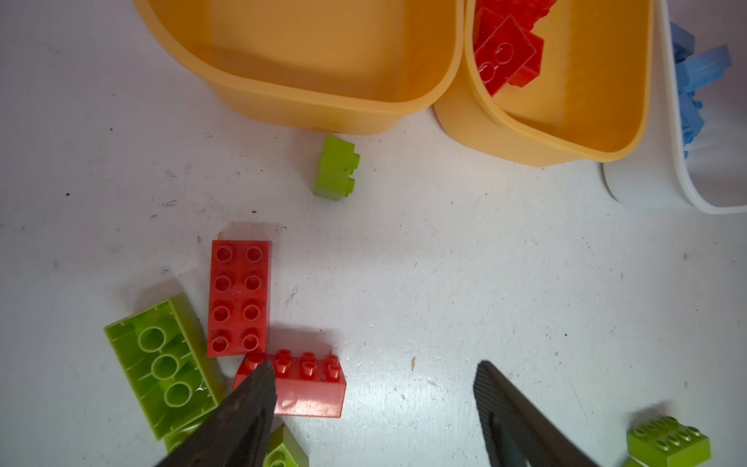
Input: Considering only the small green brick at 665,443 and the red lego at 239,271, is the small green brick at 665,443 in the foreground or the background? Format: JSON
Output: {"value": "the background"}
Input: Suppose each object is pasted where the other one was. Is the small green brick at 665,443 now to the right or left of the green lego at 338,162? Format: JSON
Output: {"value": "left"}
Input: If sunlight bounced off a mirror at the small green brick at 665,443 and landed on the green lego at 338,162, which way in the frame would the reflected light travel, left or right? Format: JSON
Output: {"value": "left"}
Input: If y coordinates were measured upward from the bottom edge of the photo, which of the green lego at 338,162 or the red lego at 239,271 would have the smaller y? Format: JSON
Output: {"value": "the red lego"}
Input: Moving the green lego at 338,162 and the small green brick at 665,443 only sideways so that one eclipses the other as seen from the camera, which does the eclipsing, the small green brick at 665,443 or the green lego at 338,162? Format: JSON
Output: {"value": "the green lego"}
